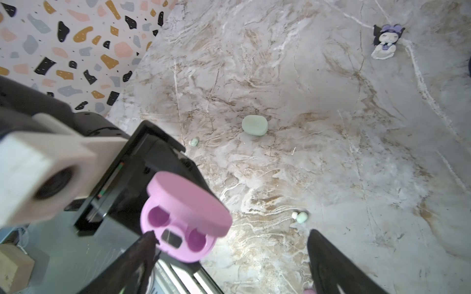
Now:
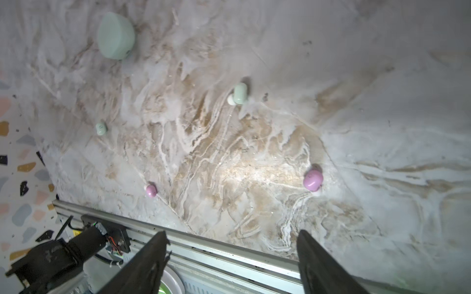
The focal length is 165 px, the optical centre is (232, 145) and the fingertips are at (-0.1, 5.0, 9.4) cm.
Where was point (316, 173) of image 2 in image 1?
out of view
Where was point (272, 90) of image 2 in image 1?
[318, 230]
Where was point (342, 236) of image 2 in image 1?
out of view
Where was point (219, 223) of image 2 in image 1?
[225, 269]
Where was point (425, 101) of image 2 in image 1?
out of view
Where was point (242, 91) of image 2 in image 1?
[304, 218]
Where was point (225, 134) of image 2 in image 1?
[275, 225]
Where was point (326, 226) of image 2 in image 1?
out of view
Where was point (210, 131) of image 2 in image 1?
[267, 214]
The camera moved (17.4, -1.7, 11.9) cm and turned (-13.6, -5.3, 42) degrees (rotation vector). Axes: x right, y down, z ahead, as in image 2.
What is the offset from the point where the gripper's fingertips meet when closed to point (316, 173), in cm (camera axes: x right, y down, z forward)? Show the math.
Same point in image 1: out of view, so can't triangulate
Depth by eye ≈ 17.1 cm
Right of the camera ≈ 8.8 cm
Down from the camera ≈ 2.7 cm
Offset = (right, down, depth) − fingertips = (8.8, 2.7, 17.1) − (-0.1, 5.0, 9.4) = (8.9, -2.3, 7.7) cm
Between the fingers? no
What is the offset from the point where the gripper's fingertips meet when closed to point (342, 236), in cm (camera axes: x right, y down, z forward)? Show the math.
Same point in image 1: out of view, so can't triangulate
Depth by eye ≈ 18.5 cm
Right of the camera ≈ 12.5 cm
Down from the camera ≈ 9.6 cm
Offset = (right, down, depth) − fingertips = (12.5, 9.6, 18.5) − (-0.1, 5.0, 9.4) = (12.6, 4.6, 9.1) cm
Between the fingers? no
